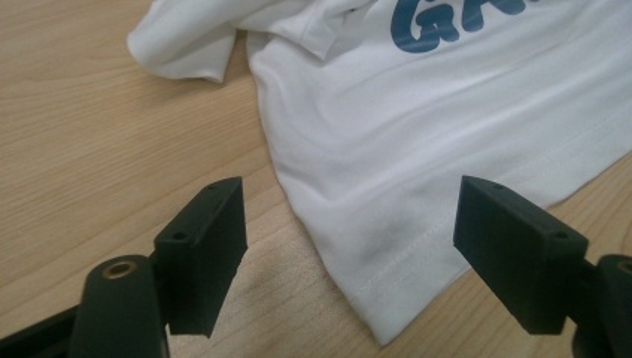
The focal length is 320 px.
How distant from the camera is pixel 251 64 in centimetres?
16.9

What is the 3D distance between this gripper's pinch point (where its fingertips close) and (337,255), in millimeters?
29

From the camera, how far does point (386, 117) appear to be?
161 millimetres

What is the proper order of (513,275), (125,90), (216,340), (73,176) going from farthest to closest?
1. (125,90)
2. (73,176)
3. (216,340)
4. (513,275)

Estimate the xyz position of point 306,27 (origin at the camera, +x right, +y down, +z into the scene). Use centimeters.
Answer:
(-0.5, -7.7, 16.3)

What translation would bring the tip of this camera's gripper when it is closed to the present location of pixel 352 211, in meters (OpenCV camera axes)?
(0.006, 0.006, 0.026)

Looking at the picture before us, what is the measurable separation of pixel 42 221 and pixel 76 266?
0.03 m

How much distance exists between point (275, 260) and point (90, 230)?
0.259 ft

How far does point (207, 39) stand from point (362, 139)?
92 millimetres

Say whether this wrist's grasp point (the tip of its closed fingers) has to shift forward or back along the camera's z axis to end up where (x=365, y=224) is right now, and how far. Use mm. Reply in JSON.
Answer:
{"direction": "forward", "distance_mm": 23}

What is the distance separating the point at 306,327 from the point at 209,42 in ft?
0.46

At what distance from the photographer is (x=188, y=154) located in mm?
151

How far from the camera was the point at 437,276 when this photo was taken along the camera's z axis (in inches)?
5.01

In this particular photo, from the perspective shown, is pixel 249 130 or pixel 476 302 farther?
pixel 249 130

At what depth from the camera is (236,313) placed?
12.1 cm

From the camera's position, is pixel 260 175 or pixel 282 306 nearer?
pixel 282 306

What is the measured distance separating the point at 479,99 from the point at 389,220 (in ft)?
0.26

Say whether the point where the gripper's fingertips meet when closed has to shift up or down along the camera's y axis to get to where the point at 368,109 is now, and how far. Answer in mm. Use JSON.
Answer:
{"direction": "up", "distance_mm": 43}

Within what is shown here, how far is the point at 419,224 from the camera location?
135 mm

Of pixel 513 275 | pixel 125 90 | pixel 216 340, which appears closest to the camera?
pixel 513 275

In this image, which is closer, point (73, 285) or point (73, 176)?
point (73, 285)

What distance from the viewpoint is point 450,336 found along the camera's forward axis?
119mm

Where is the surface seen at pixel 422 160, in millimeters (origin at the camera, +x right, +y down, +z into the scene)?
(48, -9, 147)

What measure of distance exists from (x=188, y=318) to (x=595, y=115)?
20.5 centimetres

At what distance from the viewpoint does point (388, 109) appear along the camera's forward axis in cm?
16.3

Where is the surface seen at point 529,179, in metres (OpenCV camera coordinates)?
(0.098, 0.000, 0.148)

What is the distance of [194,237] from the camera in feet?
0.22
